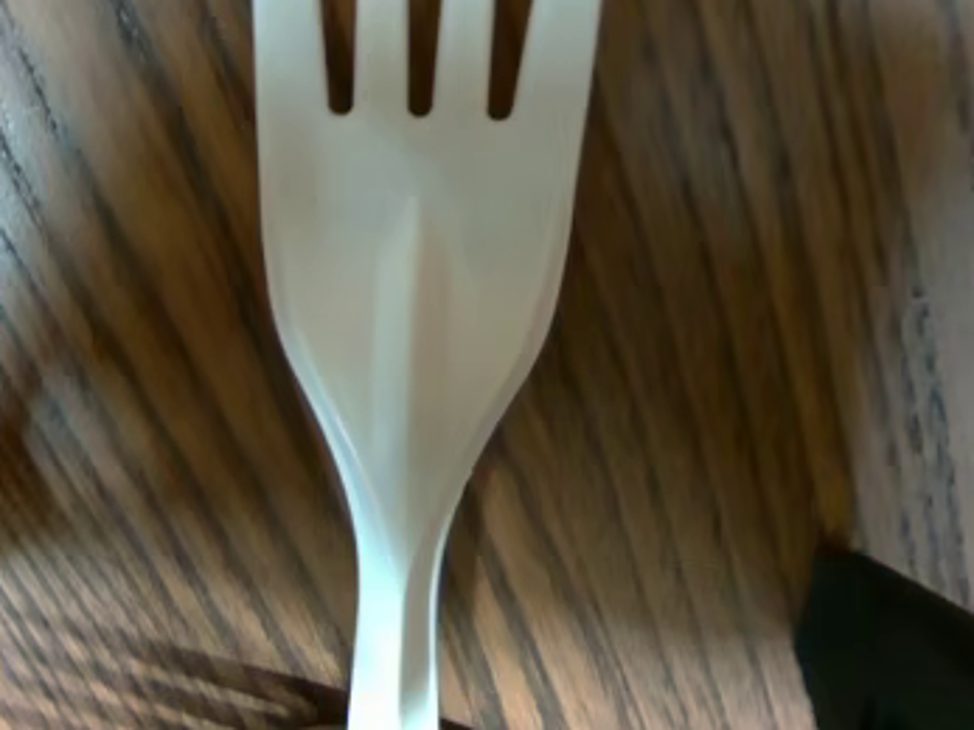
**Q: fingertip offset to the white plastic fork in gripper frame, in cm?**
0.5cm right / 4.1cm up / 0.3cm forward

